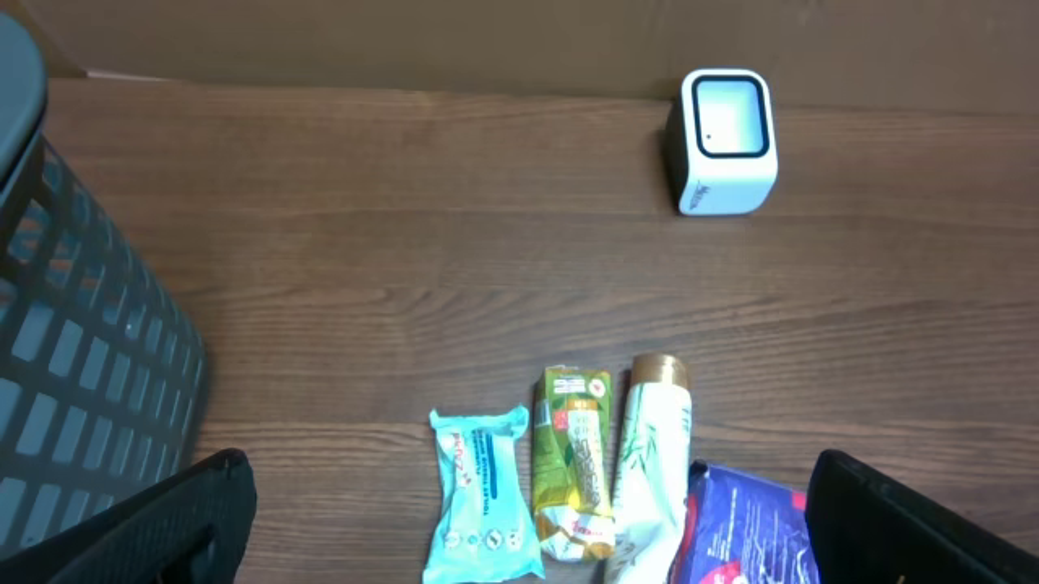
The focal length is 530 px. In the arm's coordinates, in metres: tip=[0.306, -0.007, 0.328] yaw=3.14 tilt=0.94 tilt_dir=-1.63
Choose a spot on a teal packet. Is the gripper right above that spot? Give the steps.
Teal packet: pixel (484, 550)
Going straight down, the gripper lands at: (483, 545)
Gap right in the image ~ 0.000 m
Gap up in the image ~ -0.003 m
Image right, in the arm's axes = (cos(yaw), sin(yaw)) = (cos(3.14), sin(3.14)) = (-1.000, 0.002)
Image up, in the arm's axes = (-sin(yaw), cos(yaw)) = (-0.002, -1.000)
Move = gap right * image right + gap up * image up = 0.000 * (-1.000, 0.002) + (-0.003) * (-0.002, -1.000) = (0.000, 0.003) m
Goal = tip + move = (0.306, -0.007) + (0.000, 0.003) = (0.306, -0.004) m
Length of the move = sqrt(0.000**2 + 0.003**2) = 0.003 m
Lined up (within 0.02 m)? 0.003 < 0.02, so yes
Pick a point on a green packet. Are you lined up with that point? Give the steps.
Green packet: pixel (575, 390)
Going straight down, the gripper lands at: (483, 545)
Gap right in the image ~ 0.065 m
Gap up in the image ~ 0.106 m
Image right, in the arm's axes = (cos(yaw), sin(yaw)) = (cos(3.14), sin(3.14)) = (-1.000, 0.002)
Image up, in the arm's axes = (-sin(yaw), cos(yaw)) = (-0.002, -1.000)
Move = gap right * image right + gap up * image up = 0.065 * (-1.000, 0.002) + 0.106 * (-0.002, -1.000) = (-0.065, -0.106) m
Goal = tip + move = (0.306, -0.007) + (-0.065, -0.106) = (0.241, -0.113) m
Length of the move = sqrt((-0.065)**2 + (-0.106)**2) = 0.124 m
Lined up (within 0.02 m)? 0.124 >= 0.02, so no
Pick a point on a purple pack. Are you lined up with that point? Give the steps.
Purple pack: pixel (744, 541)
Going straight down, the gripper lands at: (483, 545)
Gap right in the image ~ 0.174 m
Gap up in the image ~ 0.002 m
Image right, in the arm's axes = (cos(yaw), sin(yaw)) = (cos(3.14), sin(3.14)) = (-1.000, 0.002)
Image up, in the arm's axes = (-sin(yaw), cos(yaw)) = (-0.002, -1.000)
Move = gap right * image right + gap up * image up = 0.174 * (-1.000, 0.002) + 0.002 * (-0.002, -1.000) = (-0.174, -0.002) m
Goal = tip + move = (0.306, -0.007) + (-0.174, -0.002) = (0.132, -0.009) m
Length of the move = sqrt((-0.174)**2 + (-0.002)**2) = 0.174 m
Lined up (within 0.02 m)? 0.174 >= 0.02, so no
